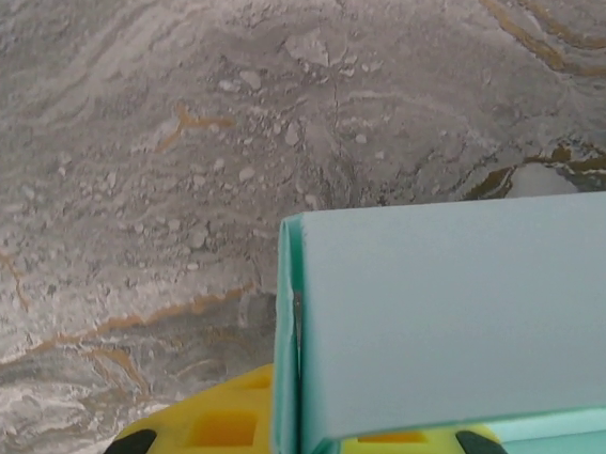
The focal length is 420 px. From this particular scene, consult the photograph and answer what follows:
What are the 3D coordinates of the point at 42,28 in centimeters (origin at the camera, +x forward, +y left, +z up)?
(9.6, 6.1, 4.6)

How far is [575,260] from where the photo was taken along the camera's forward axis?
6.4 centimetres

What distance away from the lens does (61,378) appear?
130mm

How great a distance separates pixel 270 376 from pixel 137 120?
7.0 cm

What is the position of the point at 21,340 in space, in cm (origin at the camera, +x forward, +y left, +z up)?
(12.4, 8.5, -3.4)

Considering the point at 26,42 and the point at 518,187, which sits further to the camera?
the point at 518,187

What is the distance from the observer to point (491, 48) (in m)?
0.106

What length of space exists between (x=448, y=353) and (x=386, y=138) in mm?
67

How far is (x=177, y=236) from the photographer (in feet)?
0.383

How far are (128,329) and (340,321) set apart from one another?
8.9cm

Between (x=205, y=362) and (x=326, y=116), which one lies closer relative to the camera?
(x=326, y=116)

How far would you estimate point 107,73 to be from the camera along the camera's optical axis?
3.96 inches

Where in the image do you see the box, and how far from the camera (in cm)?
(465, 315), 6.0 cm

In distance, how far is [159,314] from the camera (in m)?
0.125

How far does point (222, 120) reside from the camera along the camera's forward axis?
10.7cm

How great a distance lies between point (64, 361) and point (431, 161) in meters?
0.125

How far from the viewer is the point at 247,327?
12.9 centimetres

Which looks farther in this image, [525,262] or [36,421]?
[36,421]
